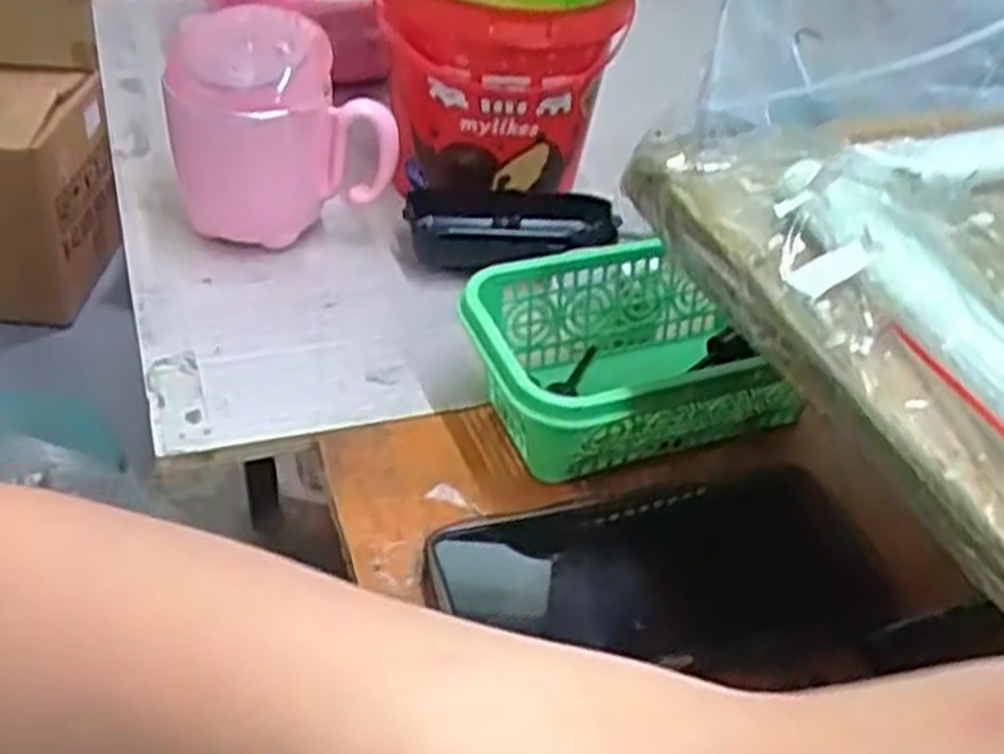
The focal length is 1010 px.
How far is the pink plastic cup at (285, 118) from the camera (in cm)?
50.8
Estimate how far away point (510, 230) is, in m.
0.523
